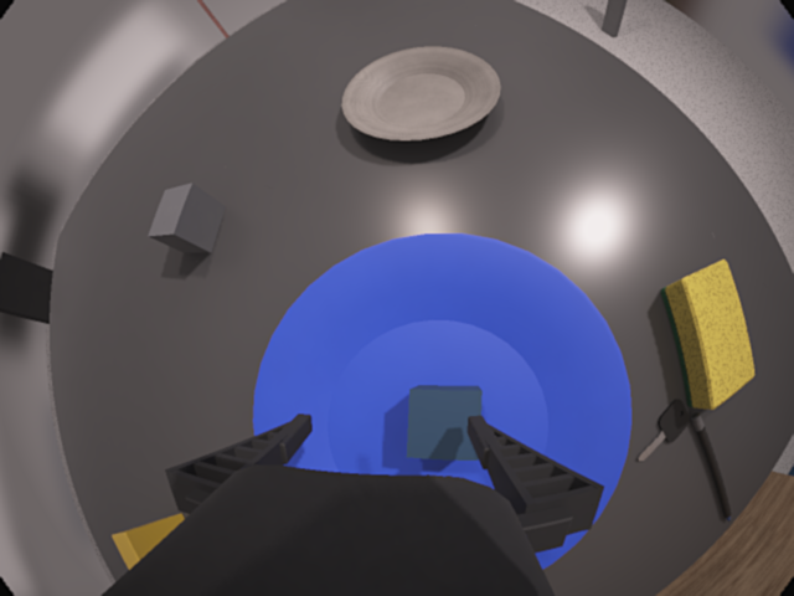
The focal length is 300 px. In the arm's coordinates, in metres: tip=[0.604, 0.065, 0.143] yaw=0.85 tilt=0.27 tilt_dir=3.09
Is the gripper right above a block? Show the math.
Block: at (442, 421)
Where the gripper would land: (410, 409)
Error right in the picture ≈ 0.022 m
Error up in the picture ≈ -0.001 m
Picture right, in the arm's axes = (cos(yaw), sin(yaw)) = (cos(0.85), sin(0.85)) = (0.660, 0.751)
Picture up, in the arm's axes = (-sin(yaw), cos(yaw)) = (-0.751, 0.660)
Move = error right * picture right + error up * picture up = 0.022 * (0.660, 0.751) + (-0.001) * (-0.751, 0.660) = (0.015, 0.016) m
New position = tip + move = (0.604, 0.065) + (0.015, 0.016) = (0.619, 0.081) m
Distance to move = sqrt(0.015^2 + 0.016^2) = 0.022 m
Lined up (within 0.02 m)? 0.022 >= 0.02, so no
